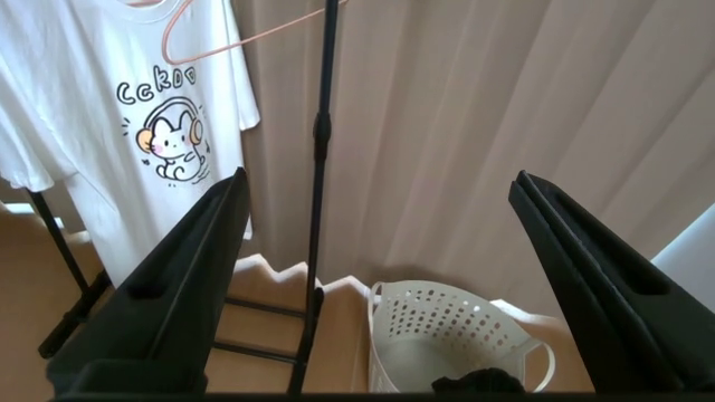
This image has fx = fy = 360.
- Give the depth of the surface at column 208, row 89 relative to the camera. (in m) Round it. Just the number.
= 0.81
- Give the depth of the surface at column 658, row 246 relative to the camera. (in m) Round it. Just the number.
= 1.08
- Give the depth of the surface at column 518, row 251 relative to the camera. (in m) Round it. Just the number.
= 1.18
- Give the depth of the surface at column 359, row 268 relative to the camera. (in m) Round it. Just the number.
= 1.35
